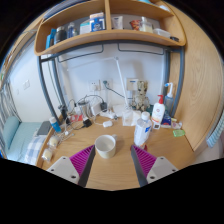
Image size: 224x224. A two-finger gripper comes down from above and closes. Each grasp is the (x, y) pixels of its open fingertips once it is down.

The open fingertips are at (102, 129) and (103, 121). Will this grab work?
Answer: No

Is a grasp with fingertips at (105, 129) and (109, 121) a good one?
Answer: Yes

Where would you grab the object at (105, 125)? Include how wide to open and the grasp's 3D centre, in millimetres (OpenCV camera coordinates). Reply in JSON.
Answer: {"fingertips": [[107, 120], [107, 129]], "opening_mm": 83, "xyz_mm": [-32, 85, 545]}

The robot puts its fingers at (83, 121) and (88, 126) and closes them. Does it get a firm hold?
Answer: Yes

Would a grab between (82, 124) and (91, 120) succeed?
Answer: Yes

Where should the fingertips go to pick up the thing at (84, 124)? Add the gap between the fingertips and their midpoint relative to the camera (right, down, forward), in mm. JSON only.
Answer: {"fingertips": [[81, 125], [92, 120]], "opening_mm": 82, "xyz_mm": [-163, 73, 545]}

